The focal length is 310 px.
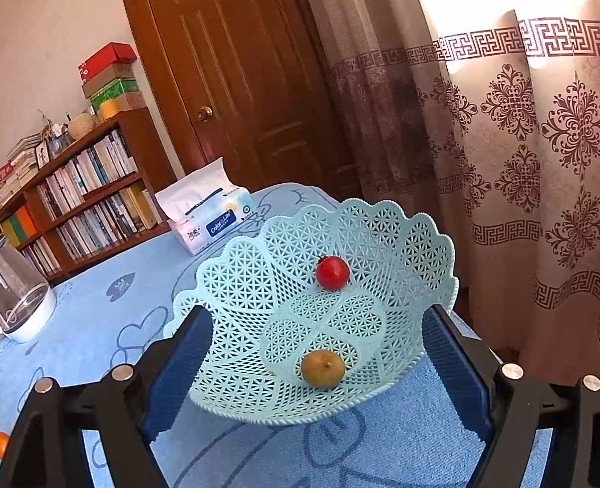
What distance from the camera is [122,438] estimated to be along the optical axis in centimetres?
5.1

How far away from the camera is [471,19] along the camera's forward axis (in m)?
0.374

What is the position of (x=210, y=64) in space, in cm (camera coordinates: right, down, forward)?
(-40.2, -77.0, 113.7)

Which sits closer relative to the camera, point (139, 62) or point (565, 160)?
point (565, 160)

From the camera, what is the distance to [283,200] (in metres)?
0.490

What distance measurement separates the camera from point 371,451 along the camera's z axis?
14.2 cm

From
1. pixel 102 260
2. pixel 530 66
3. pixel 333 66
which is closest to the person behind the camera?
pixel 530 66

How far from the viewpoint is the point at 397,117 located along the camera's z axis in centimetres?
81.3

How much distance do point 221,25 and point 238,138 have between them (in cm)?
52.8

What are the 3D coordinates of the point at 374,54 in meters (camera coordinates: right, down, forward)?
(0.206, -0.530, 0.728)

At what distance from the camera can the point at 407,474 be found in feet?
0.398

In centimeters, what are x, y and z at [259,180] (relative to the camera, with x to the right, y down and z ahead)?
(-18.9, -28.9, 138.6)

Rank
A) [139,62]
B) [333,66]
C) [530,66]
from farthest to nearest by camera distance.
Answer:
[139,62] > [333,66] > [530,66]

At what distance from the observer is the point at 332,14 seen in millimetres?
735

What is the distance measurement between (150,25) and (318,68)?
0.825 meters

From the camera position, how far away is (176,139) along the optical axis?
1.293 meters

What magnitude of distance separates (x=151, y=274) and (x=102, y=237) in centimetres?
119.0

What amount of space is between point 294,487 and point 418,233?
0.199 m

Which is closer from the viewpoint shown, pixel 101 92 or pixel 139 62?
pixel 101 92

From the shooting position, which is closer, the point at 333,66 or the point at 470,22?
the point at 470,22

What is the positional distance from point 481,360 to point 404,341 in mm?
118

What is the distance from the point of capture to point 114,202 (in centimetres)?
124.7

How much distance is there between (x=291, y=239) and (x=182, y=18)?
1.324 meters
